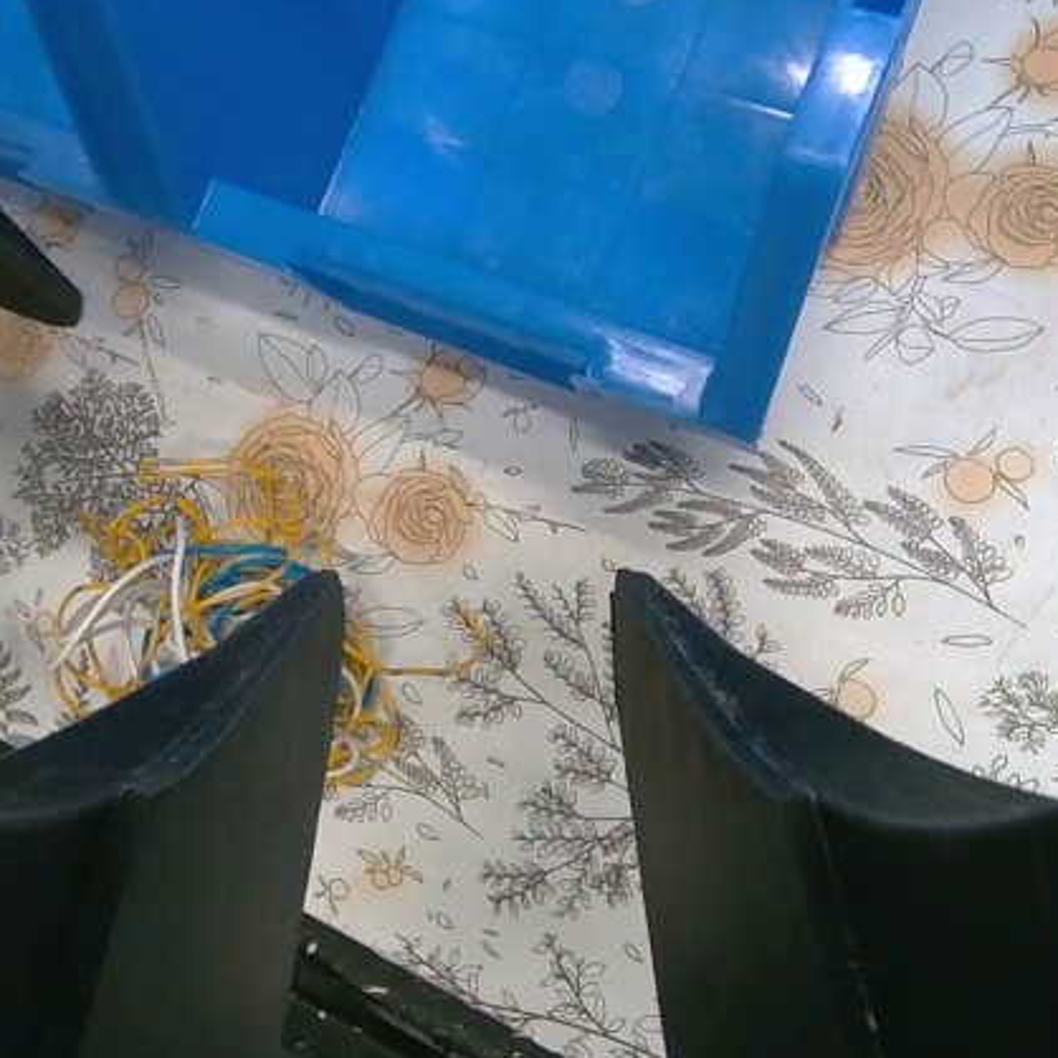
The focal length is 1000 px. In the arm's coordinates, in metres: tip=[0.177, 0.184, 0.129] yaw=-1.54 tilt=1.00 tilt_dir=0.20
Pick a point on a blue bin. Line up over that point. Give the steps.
Blue bin: pixel (542, 105)
Going straight down, the gripper lands at: (597, 588)
Gap right in the image ≈ -0.012 m
Gap up in the image ≈ 0.131 m
Image right, in the arm's axes = (cos(yaw), sin(yaw)) = (cos(-1.54), sin(-1.54)) = (0.031, -1.000)
Image up, in the arm's axes = (-sin(yaw), cos(yaw)) = (1.000, 0.031)
Move = gap right × image right + gap up × image up = -0.012 × (0.031, -1.000) + 0.131 × (1.000, 0.031) = (0.131, 0.016) m
Target = tip + move = (0.177, 0.184) + (0.131, 0.016) = (0.308, 0.200) m
Length of the move = √(0.131² + 0.016²) = 0.132 m
Already lined up (within 0.02 m)? 0.132 ≥ 0.02, so no
